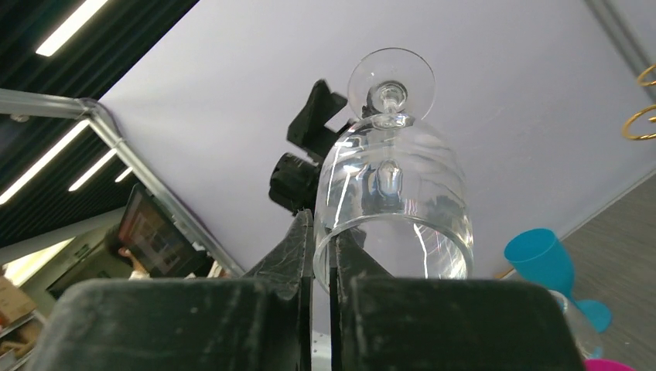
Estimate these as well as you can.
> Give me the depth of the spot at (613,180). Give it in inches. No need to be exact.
Its depth is about 31 in.
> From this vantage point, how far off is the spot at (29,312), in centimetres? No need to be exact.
339 cm.
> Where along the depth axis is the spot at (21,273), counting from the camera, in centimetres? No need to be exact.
About 349 cm.
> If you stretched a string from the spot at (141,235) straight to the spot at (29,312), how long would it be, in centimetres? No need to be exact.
~389 cm
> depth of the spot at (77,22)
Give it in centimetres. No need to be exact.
205 cm from the camera.
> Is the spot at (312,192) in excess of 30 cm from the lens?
yes
